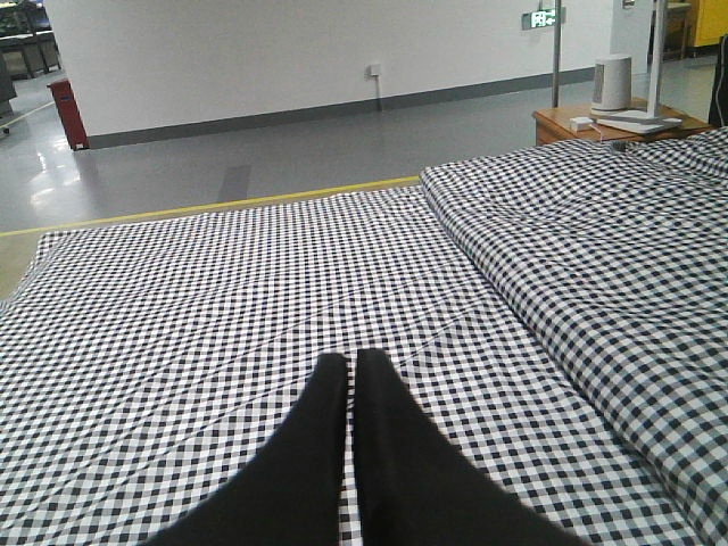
How much farther from the viewer is pixel (349,251) than pixel (663,466)? Answer in a sentence. -> The extra depth of pixel (349,251) over pixel (663,466) is 640 mm.
Pixel (490,269) to pixel (349,251), how far? Answer in a sentence. -> The actual distance between pixel (490,269) and pixel (349,251) is close to 333 mm.
Judging from the image, how far is pixel (499,477) from pixel (323,340)? Answer in a sentence. -> Pixel (499,477) and pixel (323,340) sit about 376 mm from each other.
Along the viewing direction, how far away is pixel (323,340)? Answer in a sentence. -> From the viewpoint of this photo, pixel (323,340) is 939 mm away.
Relative to pixel (562,282), how far back does pixel (490,269) sit? Answer in a sentence. -> Along the viewing axis, pixel (490,269) lies beyond pixel (562,282) by 145 mm.
How far into the scene is pixel (404,355), counting from the camera? Answer in a sentence. -> The z-distance from the camera to pixel (404,355) is 874 mm.
Estimate how far from the lens pixel (499,477) is. Answer in a sentence. -> From the lens, pixel (499,477) is about 653 mm away.
